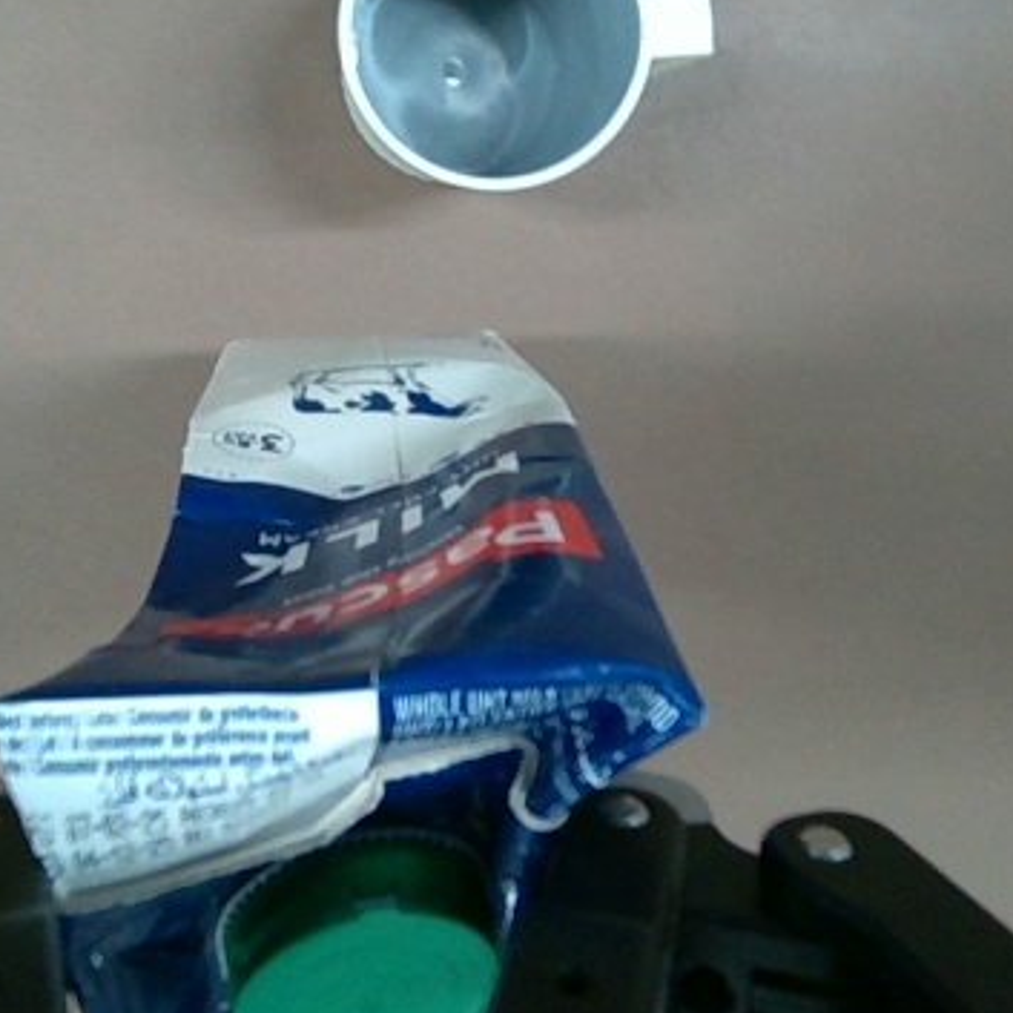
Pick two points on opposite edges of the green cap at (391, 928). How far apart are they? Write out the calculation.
Real span: about 2.7 cm
Edges: (219, 928), (489, 928)
Span in the image = 489 - 219 = 270 px
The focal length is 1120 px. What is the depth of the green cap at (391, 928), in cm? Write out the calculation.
Distance from the camera = focal length * real span / span in the image = 1120 * 2.7 / 270 = 11.2 cm
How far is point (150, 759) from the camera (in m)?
0.102
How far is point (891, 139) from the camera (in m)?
0.399
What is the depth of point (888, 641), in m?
0.423
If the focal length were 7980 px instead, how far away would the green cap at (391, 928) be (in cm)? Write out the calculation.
Distance from the camera = focal length * real span / span in the image = 7980 * 2.7 / 270 = 79.8 cm
